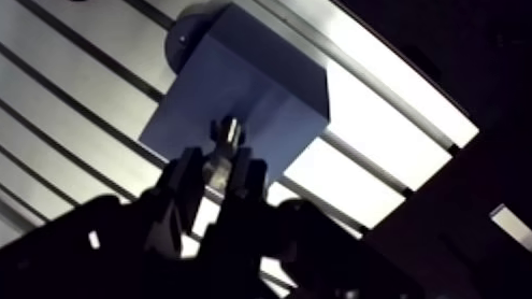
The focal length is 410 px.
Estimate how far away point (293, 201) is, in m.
0.130
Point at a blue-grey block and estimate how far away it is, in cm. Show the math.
Location: (249, 80)
Edges: (181, 69), (302, 149)
Size in pixels = √((302 − 181)² + (149 − 69)²) = 145 px
True size ≈ 7.2 cm
Distance = focal length × true size ÷ size in pixels = 410 × 7.2 ÷ 145 = 20.4 cm
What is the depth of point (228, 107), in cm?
20.1
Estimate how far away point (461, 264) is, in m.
1.696
